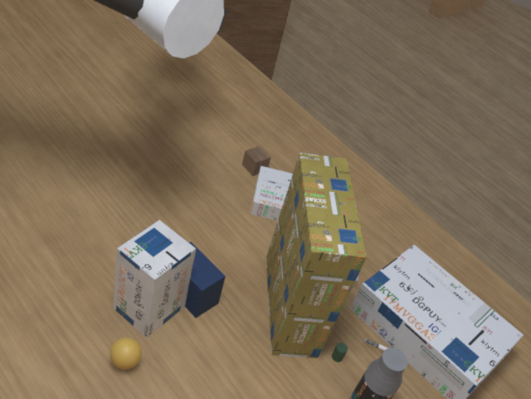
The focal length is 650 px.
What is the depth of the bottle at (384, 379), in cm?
72.2
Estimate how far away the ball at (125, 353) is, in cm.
75.5
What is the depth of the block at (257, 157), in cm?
106.6
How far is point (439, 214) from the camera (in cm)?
231.1
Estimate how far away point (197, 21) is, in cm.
66.1
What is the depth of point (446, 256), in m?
1.04
